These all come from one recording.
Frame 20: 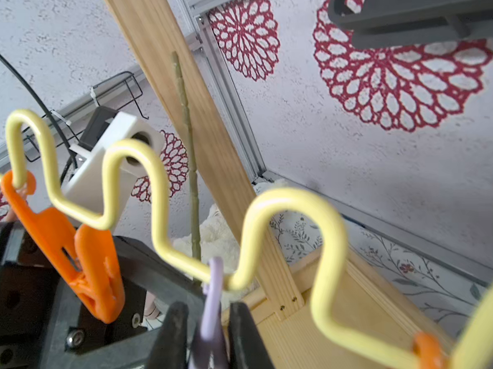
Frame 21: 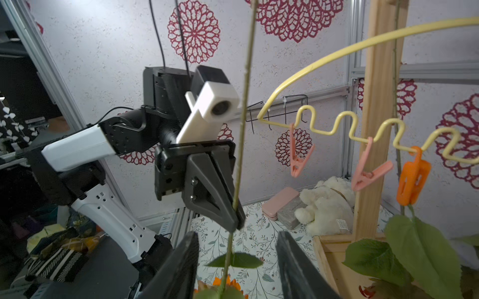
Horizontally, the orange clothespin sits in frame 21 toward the right.
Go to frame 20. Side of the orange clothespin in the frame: left.
